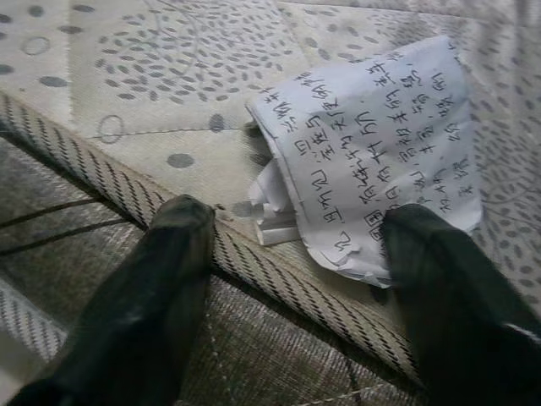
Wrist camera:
Question: I need the actual distance from pixel column 494, row 238 to pixel column 146, row 283, not the on-screen one. Give it in meters.
Answer: about 0.11 m

Question: Is pixel column 494, row 238 more in the foreground than pixel column 299, row 311? Write 1 for yes and 0 for no.
Answer: 0

Question: Depth of pixel column 359, row 363 from the viewer (meters)?
Answer: about 0.09 m

Question: Depth reading at pixel column 414, row 19 (meters)?
Answer: about 0.18 m

Question: Distance from camera to pixel column 330, row 128 minus distance to pixel column 146, row 283: what is it (meters)?
Answer: about 0.04 m

Question: I need the actual distance from pixel column 359, row 363 to pixel column 335, row 325, not the on-screen one. Give it in meters.
Answer: about 0.01 m

Question: How far is pixel column 335, row 325 from me, looking through this camera (meters)?
Answer: about 0.09 m

